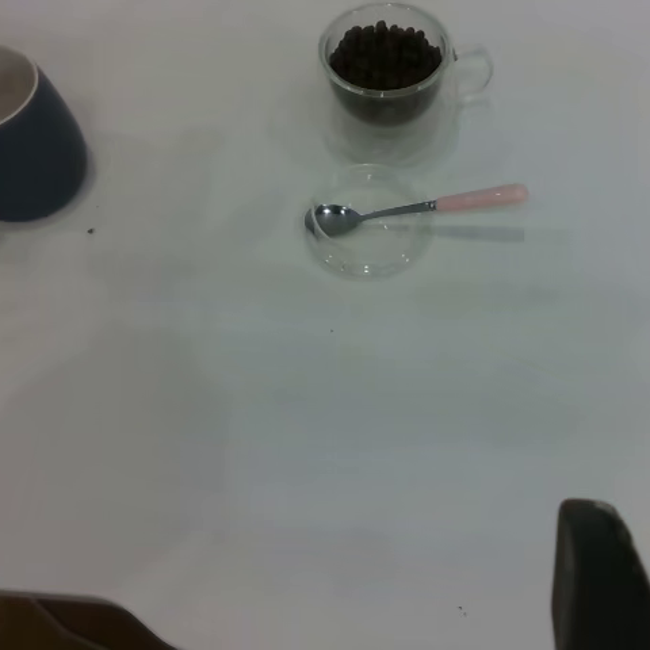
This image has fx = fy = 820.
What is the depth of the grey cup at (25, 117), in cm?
52.9
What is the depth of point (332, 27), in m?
0.559
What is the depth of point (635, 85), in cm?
62.2
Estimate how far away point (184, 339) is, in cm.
52.6
